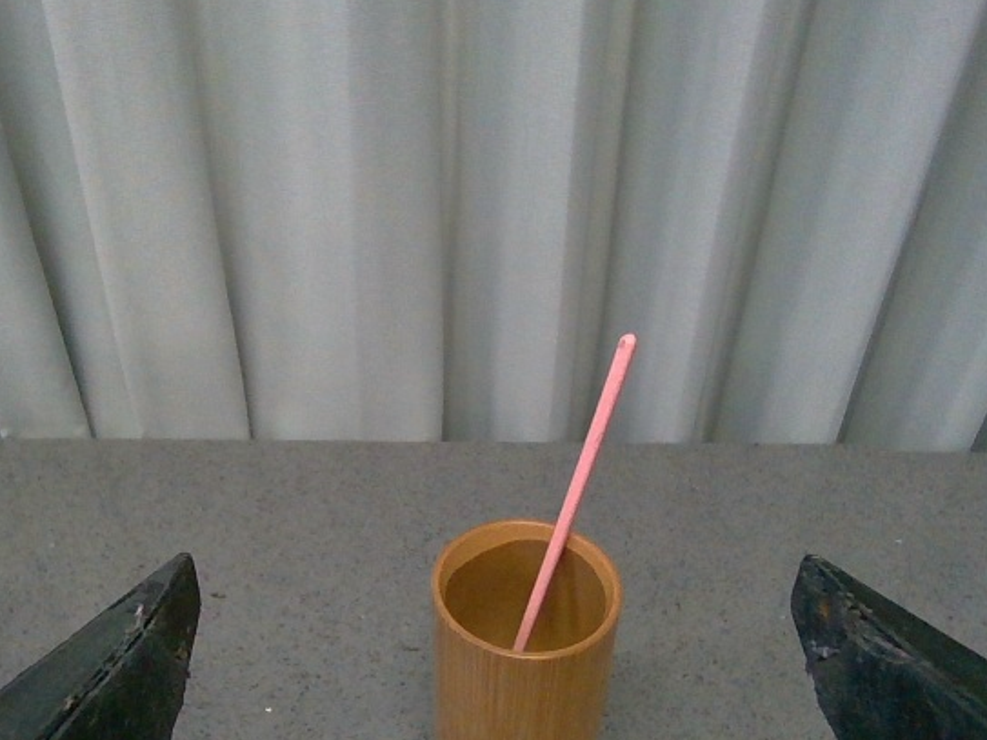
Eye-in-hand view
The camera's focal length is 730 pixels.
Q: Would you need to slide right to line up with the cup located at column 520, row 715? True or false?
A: true
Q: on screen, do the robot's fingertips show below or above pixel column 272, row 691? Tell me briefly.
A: In the 2D image, the robot's fingertips are above pixel column 272, row 691.
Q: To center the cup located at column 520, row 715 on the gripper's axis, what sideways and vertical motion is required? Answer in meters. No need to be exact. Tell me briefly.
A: It's 0.03 m to the right and 0.18 m down.
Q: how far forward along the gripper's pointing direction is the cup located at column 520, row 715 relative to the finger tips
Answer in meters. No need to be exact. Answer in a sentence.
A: The cup located at column 520, row 715 lies ahead of the gripper tips, along the gripper axis, by 0.12 m.
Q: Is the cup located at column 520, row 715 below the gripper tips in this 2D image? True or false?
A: True.
